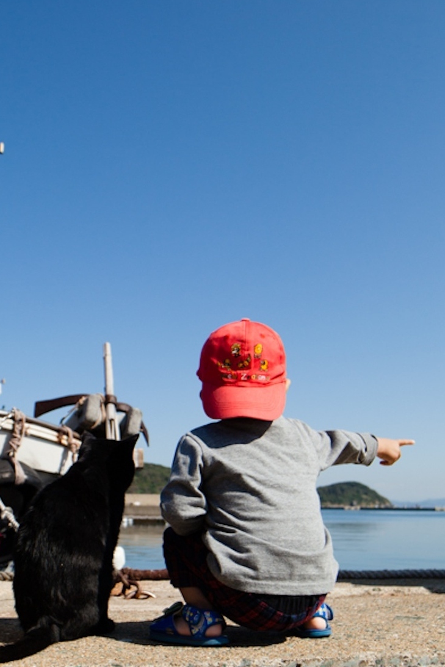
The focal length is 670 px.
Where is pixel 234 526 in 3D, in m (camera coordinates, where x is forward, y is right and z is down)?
(2.53, 0.04, 0.73)

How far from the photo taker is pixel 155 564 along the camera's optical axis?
992 centimetres

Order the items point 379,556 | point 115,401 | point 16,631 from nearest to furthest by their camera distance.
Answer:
point 16,631
point 115,401
point 379,556

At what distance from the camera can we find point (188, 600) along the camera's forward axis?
2629mm

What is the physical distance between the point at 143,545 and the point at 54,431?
5.86 m

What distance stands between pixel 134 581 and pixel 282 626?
2.34 m

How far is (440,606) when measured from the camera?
12.6ft

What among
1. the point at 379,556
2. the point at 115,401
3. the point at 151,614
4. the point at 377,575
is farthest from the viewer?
the point at 379,556

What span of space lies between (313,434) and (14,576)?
4.45 ft

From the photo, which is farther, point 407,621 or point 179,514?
point 407,621

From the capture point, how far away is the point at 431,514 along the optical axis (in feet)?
254

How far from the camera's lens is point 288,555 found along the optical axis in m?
2.49

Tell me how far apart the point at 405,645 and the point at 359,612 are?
3.78ft

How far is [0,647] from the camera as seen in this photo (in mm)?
2229

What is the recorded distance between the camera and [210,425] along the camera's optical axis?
2.74m

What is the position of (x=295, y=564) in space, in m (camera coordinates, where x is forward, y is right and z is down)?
(2.50, 0.27, 0.86)

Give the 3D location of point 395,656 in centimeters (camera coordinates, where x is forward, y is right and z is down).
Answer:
(230, 59, 110)

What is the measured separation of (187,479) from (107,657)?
68cm

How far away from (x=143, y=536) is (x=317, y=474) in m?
16.5

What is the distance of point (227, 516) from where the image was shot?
254cm

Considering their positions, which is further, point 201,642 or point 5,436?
point 5,436

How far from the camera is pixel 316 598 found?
8.43 feet
